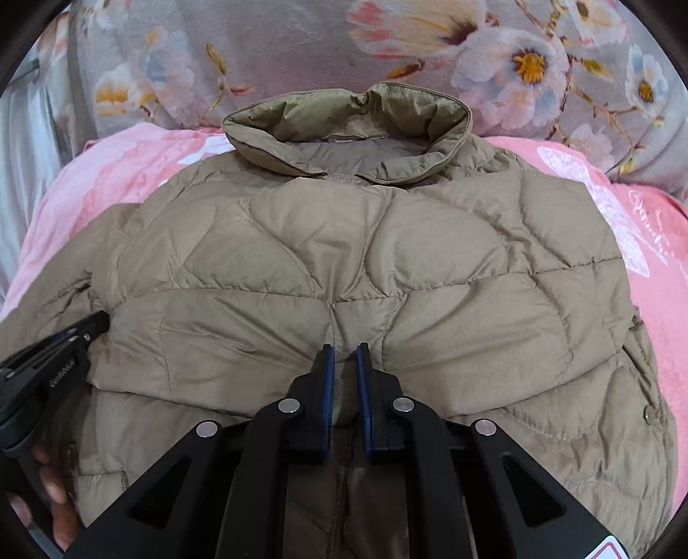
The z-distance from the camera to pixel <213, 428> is 6.3 centimetres.
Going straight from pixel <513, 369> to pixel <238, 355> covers 12.1 centimetres.
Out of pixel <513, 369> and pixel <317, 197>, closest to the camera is pixel <513, 369>.
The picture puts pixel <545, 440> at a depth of 7.2 centimetres.
